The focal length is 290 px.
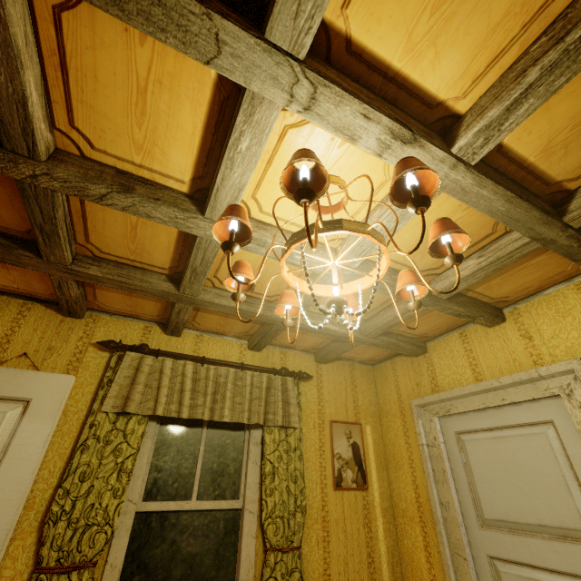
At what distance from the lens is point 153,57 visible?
1.06 metres

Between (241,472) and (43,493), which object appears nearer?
(43,493)

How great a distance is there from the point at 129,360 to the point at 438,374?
2926mm

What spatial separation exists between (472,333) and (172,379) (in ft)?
9.14

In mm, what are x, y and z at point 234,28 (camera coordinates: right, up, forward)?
(-171, 802, 889)

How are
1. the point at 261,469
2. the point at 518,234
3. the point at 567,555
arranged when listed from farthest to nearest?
1. the point at 261,469
2. the point at 567,555
3. the point at 518,234

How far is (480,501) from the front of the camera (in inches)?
93.9

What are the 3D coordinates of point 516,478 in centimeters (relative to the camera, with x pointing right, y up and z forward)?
(172, -143, 221)

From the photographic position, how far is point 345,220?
1103 millimetres

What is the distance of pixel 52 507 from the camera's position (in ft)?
6.27

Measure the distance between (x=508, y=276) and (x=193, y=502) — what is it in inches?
120

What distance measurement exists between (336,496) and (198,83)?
11.2ft

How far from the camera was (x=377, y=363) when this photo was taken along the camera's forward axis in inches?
150

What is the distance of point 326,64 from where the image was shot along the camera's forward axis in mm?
1055

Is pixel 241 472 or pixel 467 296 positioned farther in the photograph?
pixel 241 472

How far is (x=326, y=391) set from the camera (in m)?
3.36

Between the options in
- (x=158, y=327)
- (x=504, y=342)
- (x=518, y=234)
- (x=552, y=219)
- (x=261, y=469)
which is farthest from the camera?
(x=158, y=327)

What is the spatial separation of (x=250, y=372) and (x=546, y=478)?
7.95 feet

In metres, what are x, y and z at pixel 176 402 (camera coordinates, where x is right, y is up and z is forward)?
(-0.97, -0.95, 2.46)

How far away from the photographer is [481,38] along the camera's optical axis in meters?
1.00

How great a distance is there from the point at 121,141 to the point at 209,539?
9.42ft

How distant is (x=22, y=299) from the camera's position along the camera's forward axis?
2473mm
